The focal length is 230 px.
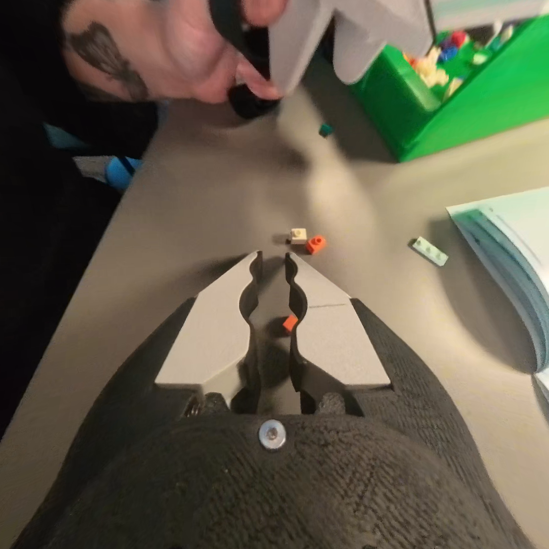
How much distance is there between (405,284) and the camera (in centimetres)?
15.8

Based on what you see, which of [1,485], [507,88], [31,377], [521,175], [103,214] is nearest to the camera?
[1,485]

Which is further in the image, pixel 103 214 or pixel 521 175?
pixel 103 214

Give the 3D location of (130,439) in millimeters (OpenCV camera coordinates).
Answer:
(-33, 38, 53)

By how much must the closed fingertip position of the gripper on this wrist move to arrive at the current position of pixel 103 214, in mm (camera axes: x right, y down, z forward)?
(-180, -50, 89)

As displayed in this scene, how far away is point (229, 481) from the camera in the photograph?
0.143 feet

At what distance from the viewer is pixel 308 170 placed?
180mm

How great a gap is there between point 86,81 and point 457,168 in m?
0.319

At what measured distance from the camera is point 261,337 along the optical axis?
141mm

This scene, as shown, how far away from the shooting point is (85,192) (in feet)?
0.732

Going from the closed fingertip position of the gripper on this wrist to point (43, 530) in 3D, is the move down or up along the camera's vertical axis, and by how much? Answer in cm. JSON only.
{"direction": "down", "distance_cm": 5.9}

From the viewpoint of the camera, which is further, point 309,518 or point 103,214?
point 103,214

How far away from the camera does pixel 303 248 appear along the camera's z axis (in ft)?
0.526

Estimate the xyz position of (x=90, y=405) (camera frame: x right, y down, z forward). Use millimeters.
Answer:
(-99, 70, 123)

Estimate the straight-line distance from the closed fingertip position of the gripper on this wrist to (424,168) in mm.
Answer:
148

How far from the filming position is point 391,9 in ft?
0.222

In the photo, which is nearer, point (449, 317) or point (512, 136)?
point (449, 317)

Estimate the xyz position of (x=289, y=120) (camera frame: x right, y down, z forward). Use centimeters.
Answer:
(1.3, -13.0, 19.4)

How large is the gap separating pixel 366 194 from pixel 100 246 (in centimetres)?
19.1

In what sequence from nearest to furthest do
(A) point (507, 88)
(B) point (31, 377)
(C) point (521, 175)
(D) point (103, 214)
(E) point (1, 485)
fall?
(E) point (1, 485) → (A) point (507, 88) → (B) point (31, 377) → (C) point (521, 175) → (D) point (103, 214)

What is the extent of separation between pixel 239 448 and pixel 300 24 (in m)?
0.144

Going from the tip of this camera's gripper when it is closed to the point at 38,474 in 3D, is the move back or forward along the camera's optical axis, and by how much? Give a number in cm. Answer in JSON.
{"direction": "back", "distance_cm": 4.0}

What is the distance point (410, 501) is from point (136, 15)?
10.54 inches

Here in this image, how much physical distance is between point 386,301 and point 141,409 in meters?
0.145

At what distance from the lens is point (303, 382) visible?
0.073 metres

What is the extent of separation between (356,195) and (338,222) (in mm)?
28

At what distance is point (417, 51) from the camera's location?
71 mm
